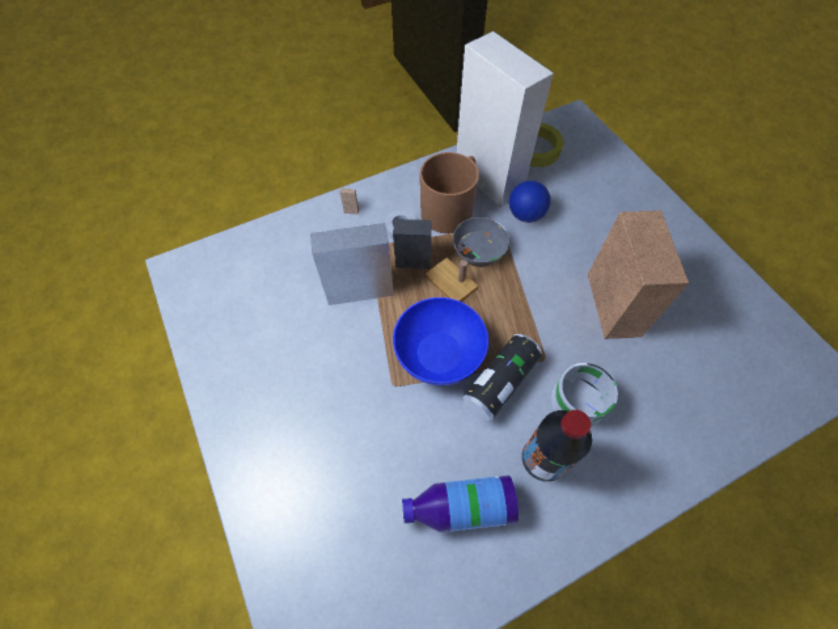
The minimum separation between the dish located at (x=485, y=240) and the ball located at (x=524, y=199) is 3.7 centimeters.
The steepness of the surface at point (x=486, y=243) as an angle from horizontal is 0 degrees.
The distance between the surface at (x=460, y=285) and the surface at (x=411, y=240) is 11.2 centimeters.
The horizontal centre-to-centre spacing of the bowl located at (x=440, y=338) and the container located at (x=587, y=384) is 22.1 centimeters.
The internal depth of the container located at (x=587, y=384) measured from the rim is 5.1 centimeters.
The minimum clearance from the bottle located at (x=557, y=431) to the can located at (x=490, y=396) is 5.4 centimeters.
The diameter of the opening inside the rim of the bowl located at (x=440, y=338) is 13.6 centimeters.
